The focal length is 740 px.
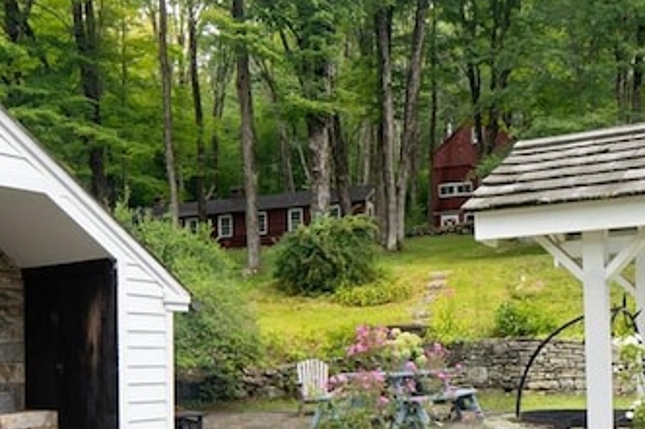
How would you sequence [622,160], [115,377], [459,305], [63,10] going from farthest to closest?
[63,10] → [459,305] → [115,377] → [622,160]

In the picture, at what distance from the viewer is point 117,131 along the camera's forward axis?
64.0 ft

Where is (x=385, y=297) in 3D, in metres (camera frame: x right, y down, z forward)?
(1.43, 1.90, 16.47)

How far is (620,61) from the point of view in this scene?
66.4 ft

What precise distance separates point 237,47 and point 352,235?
651 cm

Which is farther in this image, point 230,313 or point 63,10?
point 63,10

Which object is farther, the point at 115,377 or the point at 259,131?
the point at 259,131

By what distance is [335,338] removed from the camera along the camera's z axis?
545 inches

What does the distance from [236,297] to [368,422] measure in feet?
31.8

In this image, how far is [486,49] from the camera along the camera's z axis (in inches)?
951

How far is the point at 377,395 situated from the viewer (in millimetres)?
3280

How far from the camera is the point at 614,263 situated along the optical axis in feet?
12.6

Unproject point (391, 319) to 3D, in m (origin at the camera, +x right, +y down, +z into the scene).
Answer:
(1.43, 2.18, 15.01)

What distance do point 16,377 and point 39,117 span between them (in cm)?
1244

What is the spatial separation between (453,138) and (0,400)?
25095 mm

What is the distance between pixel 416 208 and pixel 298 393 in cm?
1738

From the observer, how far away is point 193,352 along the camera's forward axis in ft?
38.8

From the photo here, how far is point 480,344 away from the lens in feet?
44.7

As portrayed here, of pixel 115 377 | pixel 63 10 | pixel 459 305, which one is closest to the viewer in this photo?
pixel 115 377

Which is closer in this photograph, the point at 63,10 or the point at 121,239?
the point at 121,239

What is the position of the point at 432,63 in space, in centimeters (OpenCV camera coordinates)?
(393, -533, 2675)

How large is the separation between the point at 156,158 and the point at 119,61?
5057 millimetres

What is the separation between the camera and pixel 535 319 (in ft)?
45.9
